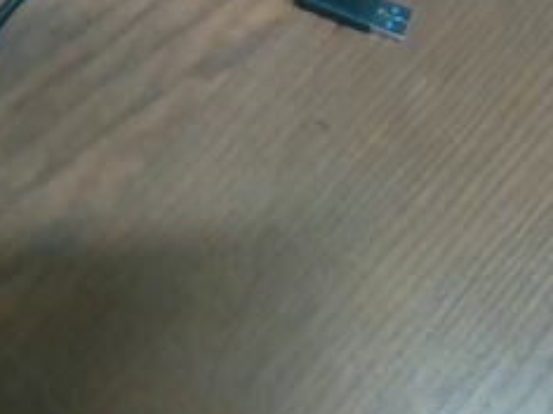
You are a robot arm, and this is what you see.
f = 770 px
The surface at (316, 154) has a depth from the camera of 26.4 cm.
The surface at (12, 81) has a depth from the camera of 27.6 cm.
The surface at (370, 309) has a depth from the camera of 24.6 cm.
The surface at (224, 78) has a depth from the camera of 27.4 cm.
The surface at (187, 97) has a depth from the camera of 27.2 cm.
